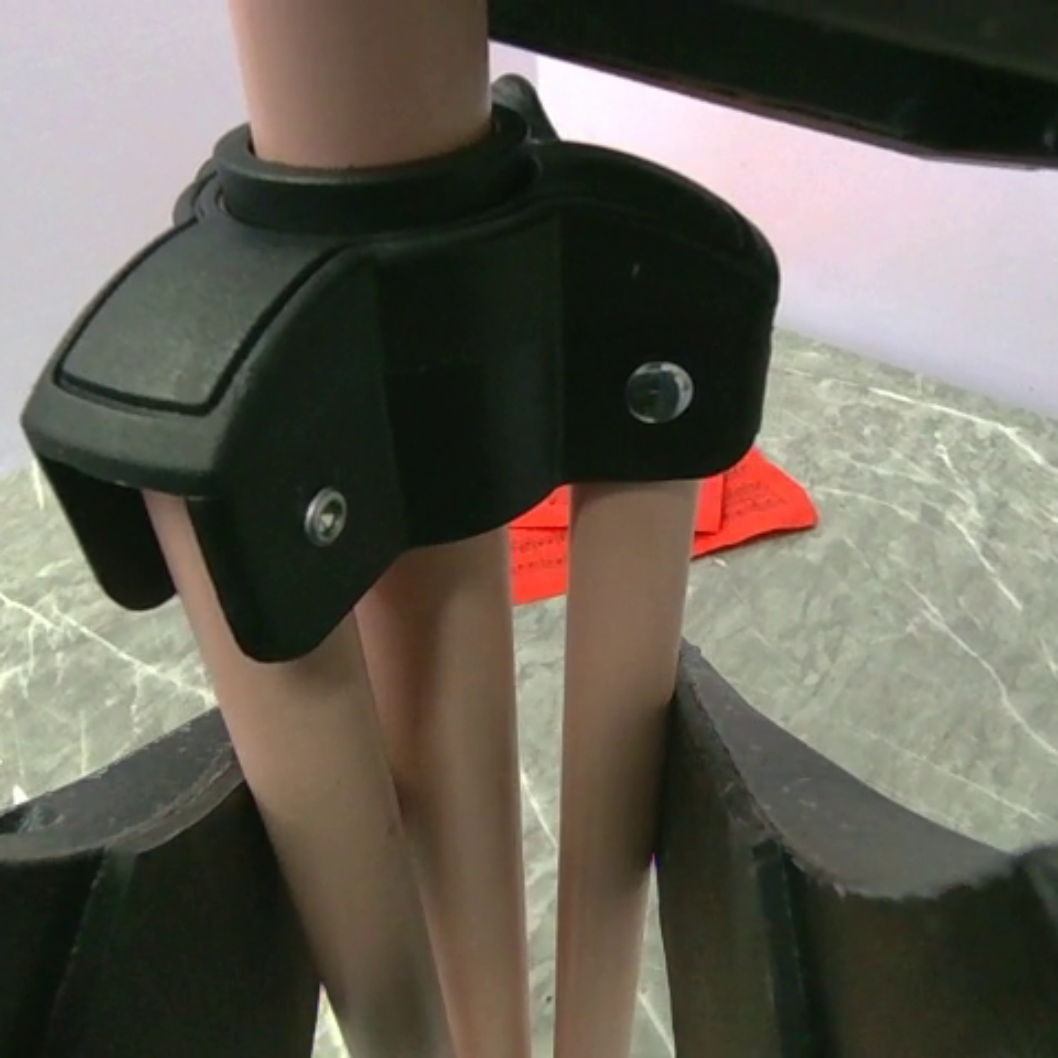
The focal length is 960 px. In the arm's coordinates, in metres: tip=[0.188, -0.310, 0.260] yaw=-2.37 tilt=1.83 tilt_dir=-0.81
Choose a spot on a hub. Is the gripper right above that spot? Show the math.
Hub: at (408, 375)
Spot straight below the gripper: below the image
Offset right in the image ≈ -0.001 m
Offset up in the image ≈ -0.044 m (measured parallel to the ground, though from here the point appears above the landing spot)
Image right, in the arm's axes = (cos(yaw), sin(yaw)) = (cos(-2.37), sin(-2.37)) = (-0.717, -0.697)
Image up, in the arm's axes = (-sin(yaw), cos(yaw)) = (0.697, -0.717)
Move = offset right * image right + offset up * image up = -0.001 * (-0.717, -0.697) + (-0.044) * (0.697, -0.717) = (-0.030, 0.032) m
Target = tip + move = (0.188, -0.310) + (-0.030, 0.032) = (0.158, -0.278) m
Distance to move = sqrt((-0.030)^2 + 0.032^2) = 0.044 m
Lined up (within 0.02 m)? 0.044 >= 0.02, so no
